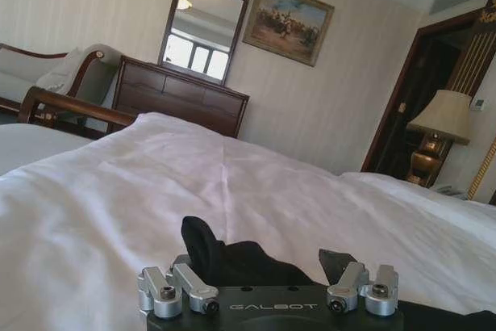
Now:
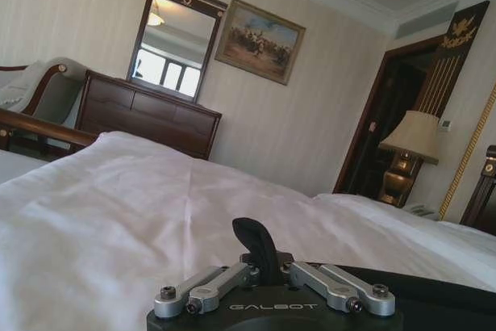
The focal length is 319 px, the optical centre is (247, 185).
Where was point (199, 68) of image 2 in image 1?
[227, 51]
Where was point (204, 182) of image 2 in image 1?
[236, 155]
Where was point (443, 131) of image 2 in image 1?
[476, 110]
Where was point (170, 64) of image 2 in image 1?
[198, 48]
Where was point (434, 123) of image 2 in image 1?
[466, 102]
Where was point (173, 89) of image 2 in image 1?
[201, 72]
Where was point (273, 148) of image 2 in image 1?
[299, 130]
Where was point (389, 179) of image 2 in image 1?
[416, 160]
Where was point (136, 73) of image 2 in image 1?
[166, 58]
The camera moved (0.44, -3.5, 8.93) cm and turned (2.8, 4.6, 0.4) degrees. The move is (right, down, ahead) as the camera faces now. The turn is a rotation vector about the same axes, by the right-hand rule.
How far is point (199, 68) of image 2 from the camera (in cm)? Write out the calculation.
In image 1: (227, 51)
Lens distortion: small
With the camera's turn undone = (227, 51) rotated by (-2.8, -4.6, -0.4) degrees = (201, 68)
Parallax in x = 201 - 199 = 2 px, too small to triangulate
Depth: about 315.9 cm
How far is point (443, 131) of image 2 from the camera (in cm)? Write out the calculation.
In image 1: (476, 110)
Lens distortion: small
With the camera's turn undone = (476, 110) rotated by (-2.8, -4.6, -0.4) degrees = (437, 128)
Parallax in x = 437 - 443 = -6 px, too small to triangulate
Depth: about 241.8 cm
